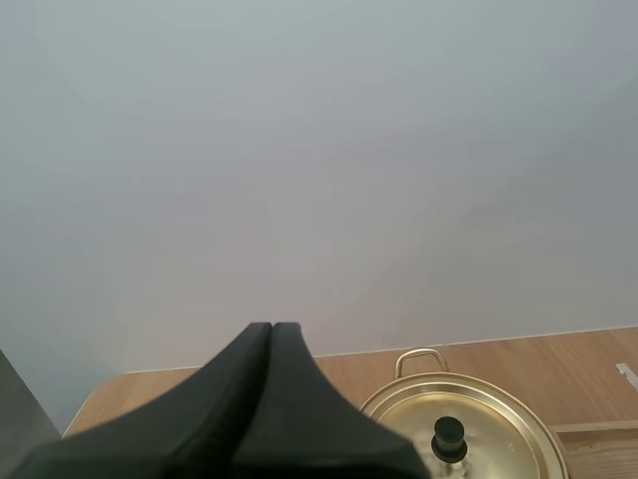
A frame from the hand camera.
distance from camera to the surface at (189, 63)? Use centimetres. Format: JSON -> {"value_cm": 37.8}
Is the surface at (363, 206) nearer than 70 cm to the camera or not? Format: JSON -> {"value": true}
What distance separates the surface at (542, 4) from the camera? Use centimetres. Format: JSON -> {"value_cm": 35.7}
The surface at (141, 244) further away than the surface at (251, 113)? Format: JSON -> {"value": true}
